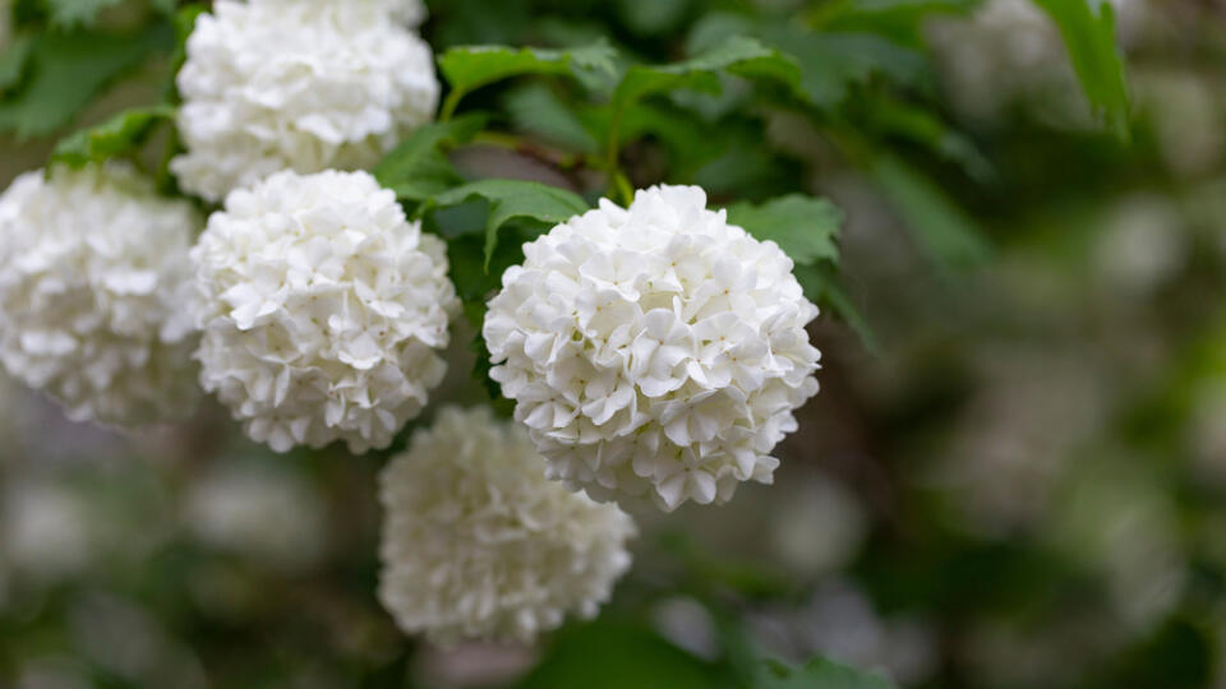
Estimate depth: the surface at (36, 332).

Roughly 456 mm.

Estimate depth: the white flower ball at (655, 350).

Roughly 376 mm.

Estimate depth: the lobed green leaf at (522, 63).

Roughly 441 mm.

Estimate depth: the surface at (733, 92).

Roughly 510 mm.

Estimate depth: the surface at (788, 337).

Roughly 386 mm.

